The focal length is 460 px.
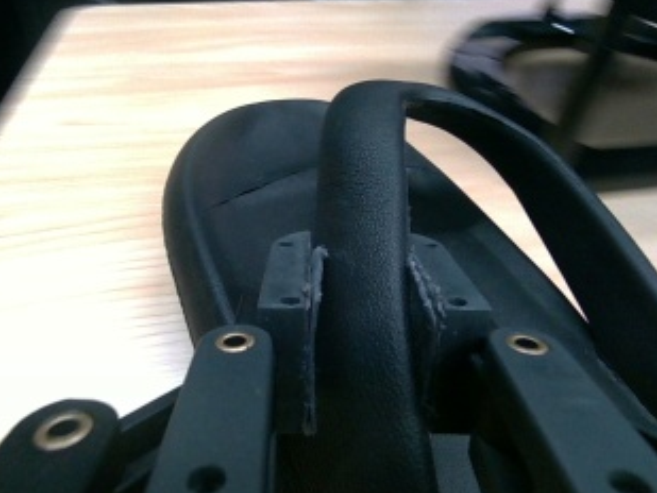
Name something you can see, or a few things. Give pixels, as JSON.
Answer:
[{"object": "sole", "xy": [230, 192]}, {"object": "strap", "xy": [368, 192]}]

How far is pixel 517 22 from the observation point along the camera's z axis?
40.6 cm

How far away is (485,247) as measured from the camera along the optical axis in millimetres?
189

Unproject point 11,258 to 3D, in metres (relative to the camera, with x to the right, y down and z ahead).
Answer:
(-0.139, 0.005, 0.196)

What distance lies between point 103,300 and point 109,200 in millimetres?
67

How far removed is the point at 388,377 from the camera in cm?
8.1

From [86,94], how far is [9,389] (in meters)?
0.226

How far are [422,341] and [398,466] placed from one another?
2.1 centimetres

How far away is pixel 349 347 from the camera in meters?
0.085

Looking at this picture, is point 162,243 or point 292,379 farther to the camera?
point 162,243

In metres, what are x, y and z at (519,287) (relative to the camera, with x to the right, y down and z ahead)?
(0.072, 0.016, 0.177)

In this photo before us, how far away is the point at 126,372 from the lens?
16.0 cm

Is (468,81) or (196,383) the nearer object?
(196,383)

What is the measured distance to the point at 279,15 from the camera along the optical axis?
44.3 centimetres

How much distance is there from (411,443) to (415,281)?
2.8 cm

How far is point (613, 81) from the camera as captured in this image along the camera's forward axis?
363mm

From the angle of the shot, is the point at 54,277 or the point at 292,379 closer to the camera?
the point at 292,379

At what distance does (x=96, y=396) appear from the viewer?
0.153 m
